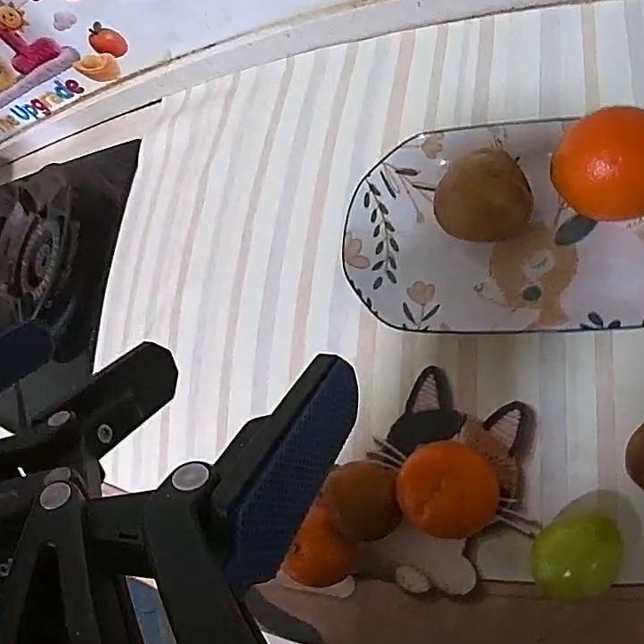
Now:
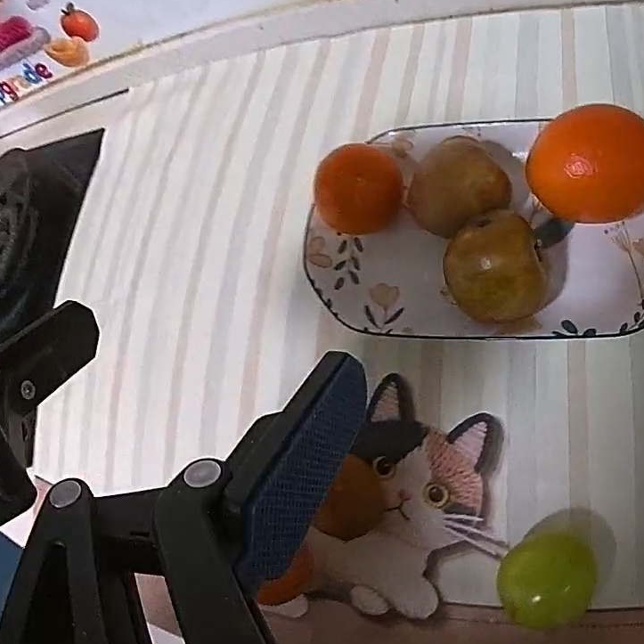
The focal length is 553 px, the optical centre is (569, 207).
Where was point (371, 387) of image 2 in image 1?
[412, 380]
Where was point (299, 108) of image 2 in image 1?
[331, 113]
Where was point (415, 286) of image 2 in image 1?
[450, 283]
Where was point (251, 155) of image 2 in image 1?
[286, 160]
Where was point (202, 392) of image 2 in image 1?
[251, 389]
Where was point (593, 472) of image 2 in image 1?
[620, 455]
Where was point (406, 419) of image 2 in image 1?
[445, 409]
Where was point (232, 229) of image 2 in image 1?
[272, 233]
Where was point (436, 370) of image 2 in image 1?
[471, 362]
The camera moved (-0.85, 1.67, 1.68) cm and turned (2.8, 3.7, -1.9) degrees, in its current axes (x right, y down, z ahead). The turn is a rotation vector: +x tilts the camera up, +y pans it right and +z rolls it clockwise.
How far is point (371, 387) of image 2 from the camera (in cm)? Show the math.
Match in image 1: (412, 380)
Lens distortion: too large to triangulate
Depth ≈ 33.6 cm
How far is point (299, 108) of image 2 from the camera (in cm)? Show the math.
Match in image 1: (331, 113)
Lens distortion: too large to triangulate
Depth ≈ 45.3 cm
